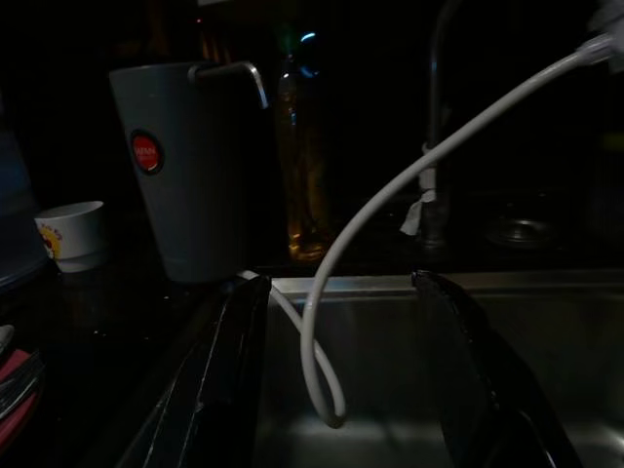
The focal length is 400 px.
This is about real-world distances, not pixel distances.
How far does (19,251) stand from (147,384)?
332mm

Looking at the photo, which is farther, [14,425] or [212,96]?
[212,96]

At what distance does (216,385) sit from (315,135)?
417 millimetres

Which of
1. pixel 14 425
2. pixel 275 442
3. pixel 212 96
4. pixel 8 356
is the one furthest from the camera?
pixel 275 442

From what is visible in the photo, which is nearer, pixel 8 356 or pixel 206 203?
pixel 8 356

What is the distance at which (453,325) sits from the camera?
82mm

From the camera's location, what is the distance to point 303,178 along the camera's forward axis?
1.540ft

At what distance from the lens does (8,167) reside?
52.5 cm

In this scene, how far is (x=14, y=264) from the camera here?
513 mm

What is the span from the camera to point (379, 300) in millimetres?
458

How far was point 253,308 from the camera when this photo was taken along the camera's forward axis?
84 mm

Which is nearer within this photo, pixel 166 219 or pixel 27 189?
pixel 166 219

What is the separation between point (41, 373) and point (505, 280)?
44.0 cm

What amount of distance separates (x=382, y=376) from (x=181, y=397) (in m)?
0.460

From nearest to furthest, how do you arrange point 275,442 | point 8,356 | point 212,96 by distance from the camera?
point 8,356
point 212,96
point 275,442

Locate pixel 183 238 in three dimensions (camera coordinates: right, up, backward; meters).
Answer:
(-0.148, -0.016, -0.448)

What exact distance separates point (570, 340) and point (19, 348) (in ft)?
1.839

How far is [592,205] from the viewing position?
1.541ft

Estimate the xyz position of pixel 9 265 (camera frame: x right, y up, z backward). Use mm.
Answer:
(-394, -54, -507)

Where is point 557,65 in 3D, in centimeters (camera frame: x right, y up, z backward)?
(19.1, 12.5, -31.4)

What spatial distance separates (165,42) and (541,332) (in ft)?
1.893

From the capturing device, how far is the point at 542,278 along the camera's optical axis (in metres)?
0.436

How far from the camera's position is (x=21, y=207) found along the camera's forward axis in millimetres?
526
